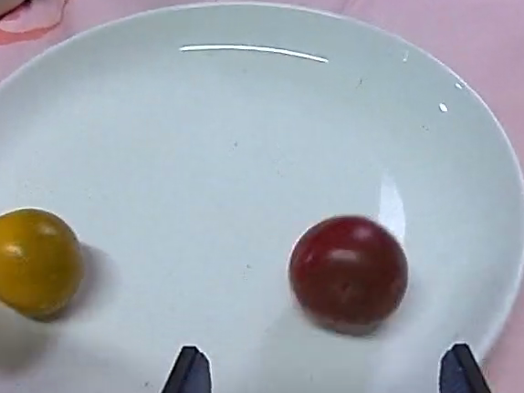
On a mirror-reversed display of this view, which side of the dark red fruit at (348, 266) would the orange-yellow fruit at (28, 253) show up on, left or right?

right

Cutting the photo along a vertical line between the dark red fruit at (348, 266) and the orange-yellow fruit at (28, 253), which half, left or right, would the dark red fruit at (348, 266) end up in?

right

